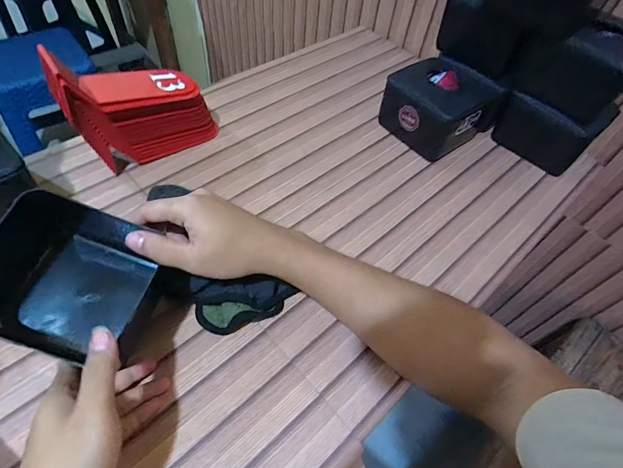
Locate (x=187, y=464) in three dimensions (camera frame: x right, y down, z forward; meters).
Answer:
(-0.105, 0.195, 0.317)

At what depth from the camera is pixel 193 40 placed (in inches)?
55.06

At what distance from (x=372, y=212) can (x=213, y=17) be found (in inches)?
43.45

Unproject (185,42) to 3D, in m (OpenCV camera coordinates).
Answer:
(-0.483, -0.733, 1.433)

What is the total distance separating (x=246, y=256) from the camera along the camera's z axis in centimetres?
32.5

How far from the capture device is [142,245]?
0.310m

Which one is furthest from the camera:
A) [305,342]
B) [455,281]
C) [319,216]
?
[319,216]

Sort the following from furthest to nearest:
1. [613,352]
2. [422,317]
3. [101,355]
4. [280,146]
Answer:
[613,352] > [280,146] > [422,317] > [101,355]

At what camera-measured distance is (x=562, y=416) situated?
0.898 feet

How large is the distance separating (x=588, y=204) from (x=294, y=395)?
55.9cm

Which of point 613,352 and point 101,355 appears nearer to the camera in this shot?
point 101,355

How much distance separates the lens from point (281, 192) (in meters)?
0.508

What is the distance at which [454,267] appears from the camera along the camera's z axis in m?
0.454

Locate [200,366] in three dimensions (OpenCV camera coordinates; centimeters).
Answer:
(-10.8, 12.9, 36.6)

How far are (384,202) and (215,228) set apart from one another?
25.8 centimetres

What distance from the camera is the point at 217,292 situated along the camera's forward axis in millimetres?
383

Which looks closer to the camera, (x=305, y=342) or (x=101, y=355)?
(x=101, y=355)

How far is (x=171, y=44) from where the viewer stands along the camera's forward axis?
1.488 meters

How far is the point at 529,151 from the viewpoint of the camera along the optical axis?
1.887 feet

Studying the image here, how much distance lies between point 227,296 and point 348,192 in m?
0.224

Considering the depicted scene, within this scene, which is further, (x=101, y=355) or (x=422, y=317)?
(x=422, y=317)

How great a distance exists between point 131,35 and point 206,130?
5.575ft
